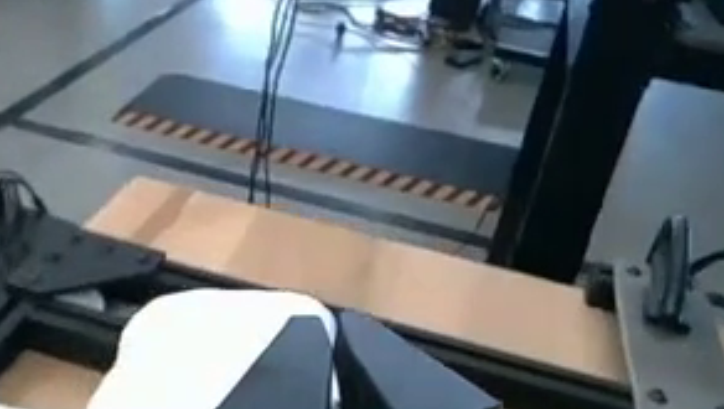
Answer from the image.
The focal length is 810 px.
Between pixel (707, 157) and pixel (380, 21), the one lying at greater depth is pixel (380, 21).
The distance separating pixel (380, 21) and pixel (16, 3) is roughly 156.1cm.
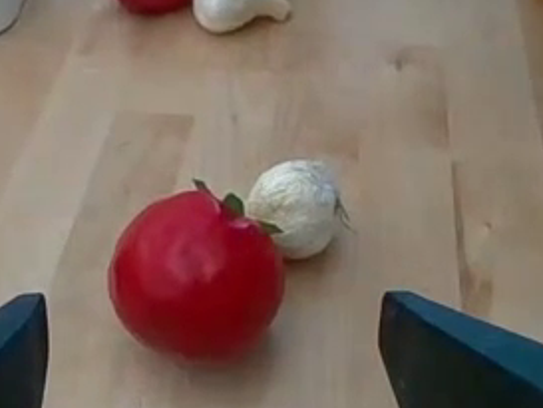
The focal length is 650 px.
Between pixel (418, 2) and pixel (416, 168), the one lying at greater depth is pixel (418, 2).
The distance separating pixel (8, 74) and pixel (540, 58) is roughly 32.7cm.
